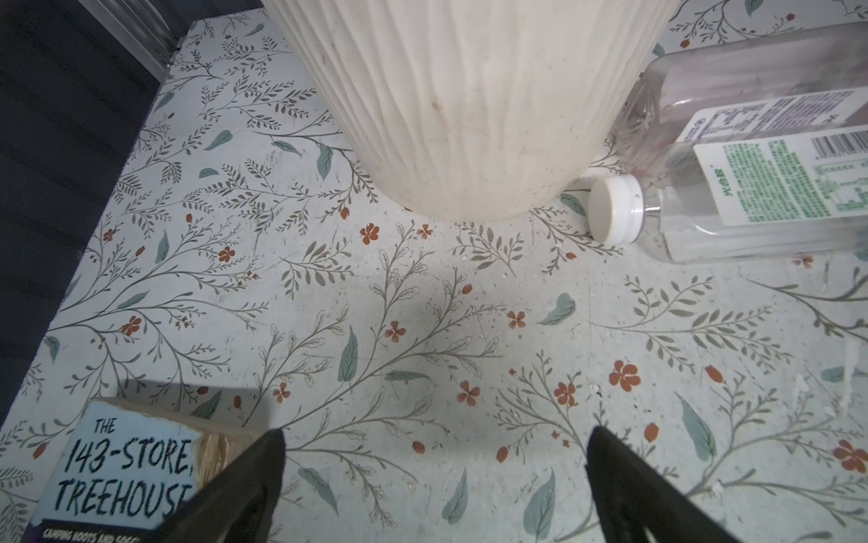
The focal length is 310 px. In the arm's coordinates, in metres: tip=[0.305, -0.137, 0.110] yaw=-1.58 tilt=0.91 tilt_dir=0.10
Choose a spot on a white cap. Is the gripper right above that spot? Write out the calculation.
White cap: pixel (616, 206)
Where the gripper would land: (457, 431)
Offset right in the picture ≈ 0.099 m
Offset up in the picture ≈ 0.111 m
Picture right, in the arm's axes = (cos(yaw), sin(yaw)) = (cos(-1.58), sin(-1.58)) = (-0.009, -1.000)
Picture up, in the arm's axes = (-sin(yaw), cos(yaw)) = (1.000, -0.009)
Move = offset right × picture right + offset up × picture up = 0.099 × (-0.009, -1.000) + 0.111 × (1.000, -0.009) = (0.110, -0.100) m
New position = tip + move = (0.305, -0.137) + (0.110, -0.100) = (0.415, -0.237) m
Length of the move = √(0.110² + (-0.100)²) = 0.149 m
Lined up (within 0.02 m)? 0.149 ≥ 0.02, so no
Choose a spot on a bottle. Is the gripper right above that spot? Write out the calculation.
Bottle: pixel (742, 119)
Where the gripper would land: (457, 431)
Offset right in the picture ≈ 0.174 m
Offset up in the picture ≈ 0.152 m
Picture right, in the arm's axes = (cos(yaw), sin(yaw)) = (cos(-1.58), sin(-1.58)) = (-0.009, -1.000)
Picture up, in the arm's axes = (-sin(yaw), cos(yaw)) = (1.000, -0.009)
Move = offset right × picture right + offset up × picture up = 0.174 × (-0.009, -1.000) + 0.152 × (1.000, -0.009) = (0.150, -0.175) m
New position = tip + move = (0.305, -0.137) + (0.150, -0.175) = (0.455, -0.312) m
Length of the move = √(0.150² + (-0.175)²) = 0.230 m
Lined up (within 0.02 m)? 0.230 ≥ 0.02, so no
